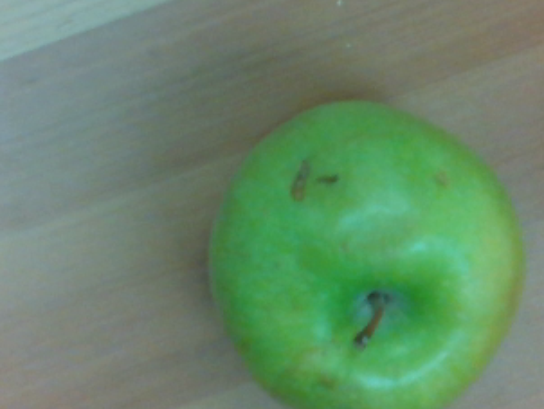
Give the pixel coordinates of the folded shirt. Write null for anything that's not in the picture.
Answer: null
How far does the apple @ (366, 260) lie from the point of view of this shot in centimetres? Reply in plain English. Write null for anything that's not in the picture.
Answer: It's 22.1 centimetres away.
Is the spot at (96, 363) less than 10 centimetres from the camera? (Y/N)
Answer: N
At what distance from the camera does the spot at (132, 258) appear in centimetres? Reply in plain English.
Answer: It's about 27.3 centimetres away.
